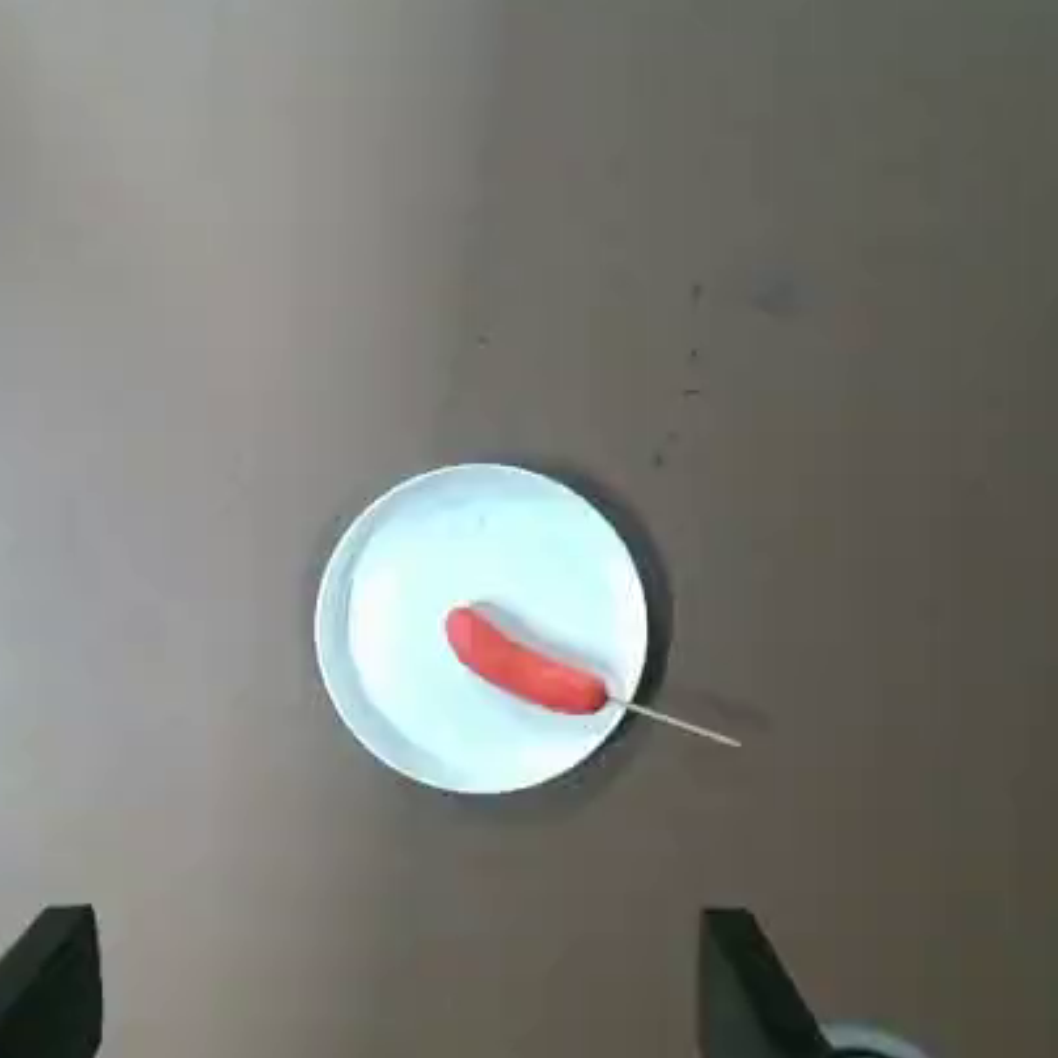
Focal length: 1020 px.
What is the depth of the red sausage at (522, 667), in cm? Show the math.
Actual size: about 9.3 cm
Edges: (447, 626), (596, 708)
Size in pixels = sqrt((596 - 447)^2 + (708 - 626)^2) = 170 px
Depth = focal length * actual size / size in pixels = 1020 * 9.3 / 170 = 55.8 cm
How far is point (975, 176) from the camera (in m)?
0.55
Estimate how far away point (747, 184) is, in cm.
55.8
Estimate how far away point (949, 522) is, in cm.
56.6
